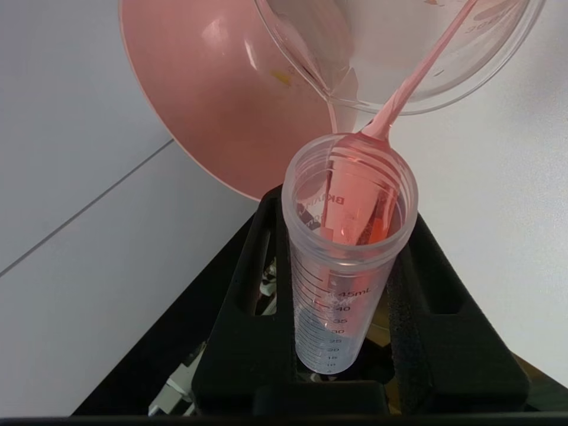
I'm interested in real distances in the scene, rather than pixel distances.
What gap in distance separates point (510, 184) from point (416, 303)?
0.191 metres

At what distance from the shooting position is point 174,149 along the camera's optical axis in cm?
45.6

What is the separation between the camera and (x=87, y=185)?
0.366m

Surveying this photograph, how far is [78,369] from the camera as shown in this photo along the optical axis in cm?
53.3

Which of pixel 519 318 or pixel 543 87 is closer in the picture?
pixel 543 87

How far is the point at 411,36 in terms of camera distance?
207mm

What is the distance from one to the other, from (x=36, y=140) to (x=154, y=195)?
18.2cm

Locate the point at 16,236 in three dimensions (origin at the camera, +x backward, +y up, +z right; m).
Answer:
(-0.329, -0.020, -0.224)

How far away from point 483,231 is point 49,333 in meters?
0.455

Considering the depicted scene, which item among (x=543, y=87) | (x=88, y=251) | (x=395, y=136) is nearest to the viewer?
(x=543, y=87)

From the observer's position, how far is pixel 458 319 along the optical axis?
74 mm

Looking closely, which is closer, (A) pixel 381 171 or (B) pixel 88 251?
(A) pixel 381 171

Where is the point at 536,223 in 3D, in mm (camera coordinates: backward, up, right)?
(-237, -7, 163)

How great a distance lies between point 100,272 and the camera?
1.508ft

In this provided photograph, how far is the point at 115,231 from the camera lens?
1.446ft

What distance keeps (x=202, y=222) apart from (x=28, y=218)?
0.319 meters

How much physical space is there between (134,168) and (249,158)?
0.186m

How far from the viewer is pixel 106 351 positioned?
57.7cm

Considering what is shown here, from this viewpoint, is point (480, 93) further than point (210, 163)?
No

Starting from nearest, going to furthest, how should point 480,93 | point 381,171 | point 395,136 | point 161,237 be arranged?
point 381,171 → point 480,93 → point 395,136 → point 161,237

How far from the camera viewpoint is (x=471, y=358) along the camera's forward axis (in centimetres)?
6.7

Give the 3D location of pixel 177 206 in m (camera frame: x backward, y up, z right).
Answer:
(-0.535, 0.009, -0.146)

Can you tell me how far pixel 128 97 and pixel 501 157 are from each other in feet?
1.004
